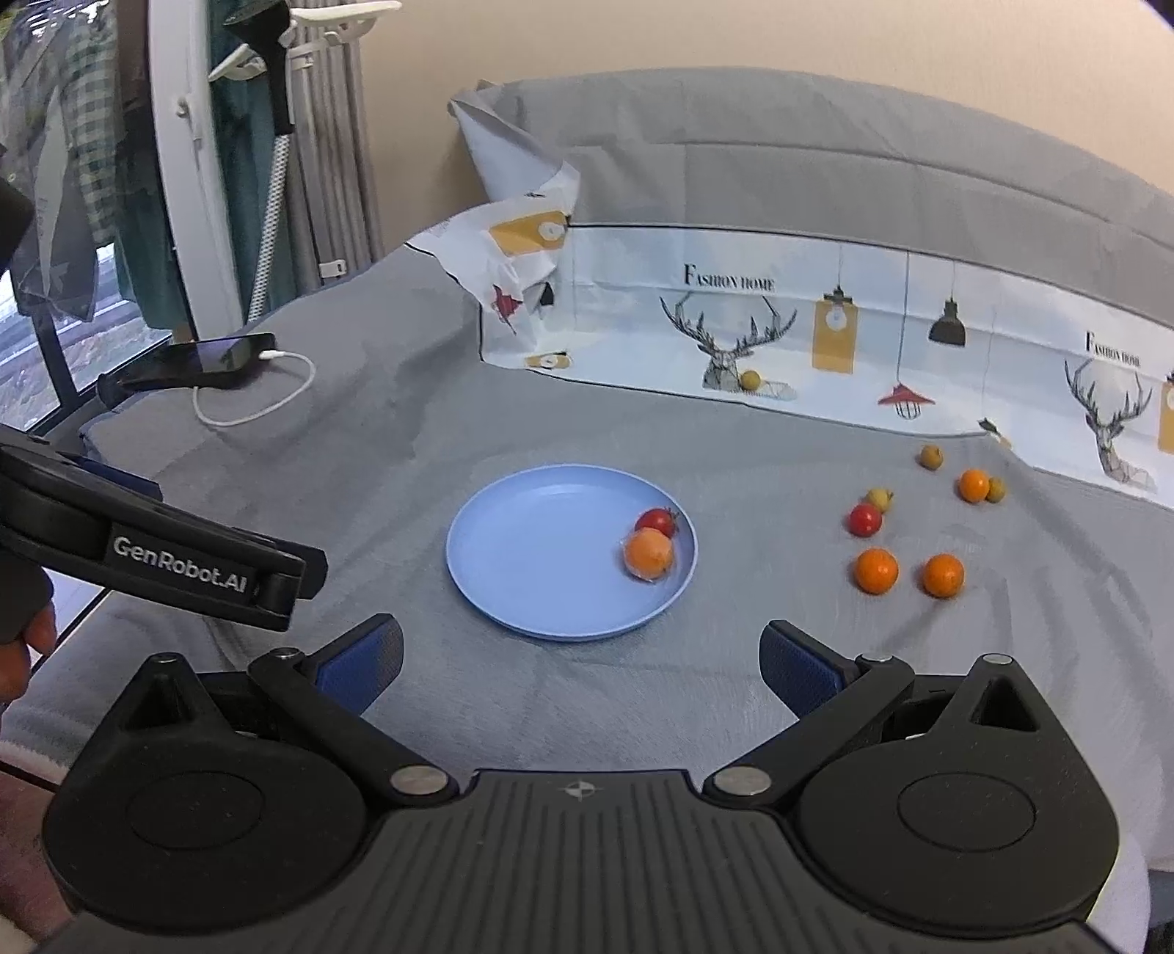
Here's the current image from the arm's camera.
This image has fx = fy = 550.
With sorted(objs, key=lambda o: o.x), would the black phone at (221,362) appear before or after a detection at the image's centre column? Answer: before
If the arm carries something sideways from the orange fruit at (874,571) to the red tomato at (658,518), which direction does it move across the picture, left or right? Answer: left
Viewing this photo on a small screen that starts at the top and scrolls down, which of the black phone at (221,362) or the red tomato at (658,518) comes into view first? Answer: the black phone
